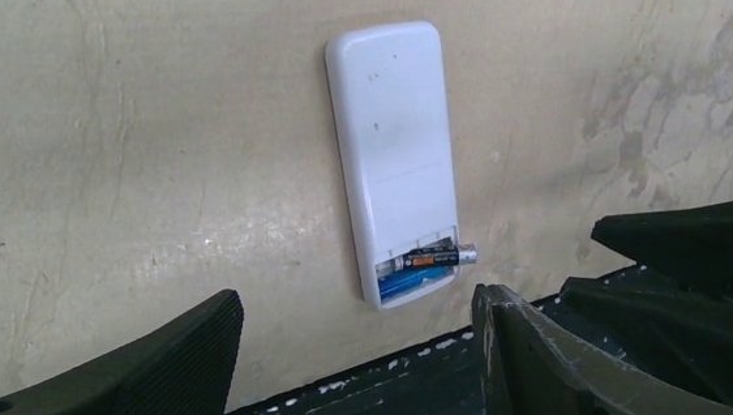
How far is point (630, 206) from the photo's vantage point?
1.240 ft

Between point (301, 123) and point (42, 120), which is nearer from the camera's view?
point (42, 120)

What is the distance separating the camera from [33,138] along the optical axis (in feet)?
0.65

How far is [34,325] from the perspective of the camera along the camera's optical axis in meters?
0.21

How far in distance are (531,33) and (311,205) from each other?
0.506 ft

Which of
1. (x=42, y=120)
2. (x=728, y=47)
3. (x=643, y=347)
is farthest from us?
(x=728, y=47)

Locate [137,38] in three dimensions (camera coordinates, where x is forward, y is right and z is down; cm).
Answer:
(20.7, -8.3, -6.2)

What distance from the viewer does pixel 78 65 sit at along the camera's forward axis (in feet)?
0.66

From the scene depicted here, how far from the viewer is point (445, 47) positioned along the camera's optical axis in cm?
27.3

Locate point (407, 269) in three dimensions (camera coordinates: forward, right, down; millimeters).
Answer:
(277, 21, 30)

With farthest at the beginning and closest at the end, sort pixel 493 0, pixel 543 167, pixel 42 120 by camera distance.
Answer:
pixel 543 167 → pixel 493 0 → pixel 42 120

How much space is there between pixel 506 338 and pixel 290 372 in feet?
0.56

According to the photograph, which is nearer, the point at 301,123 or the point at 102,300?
the point at 102,300

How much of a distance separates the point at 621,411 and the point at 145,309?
0.665 feet

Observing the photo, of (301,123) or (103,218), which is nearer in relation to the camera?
(103,218)

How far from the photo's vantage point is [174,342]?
103mm

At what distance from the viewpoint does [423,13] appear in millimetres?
264

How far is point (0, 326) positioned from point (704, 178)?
1.482ft

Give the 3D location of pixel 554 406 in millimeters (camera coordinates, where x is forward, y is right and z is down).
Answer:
(88, 30, 32)

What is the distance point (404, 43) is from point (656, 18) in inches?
8.21

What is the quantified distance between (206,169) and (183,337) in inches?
5.24

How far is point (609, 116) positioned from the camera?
1.136 ft

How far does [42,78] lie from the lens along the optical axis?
7.70 inches
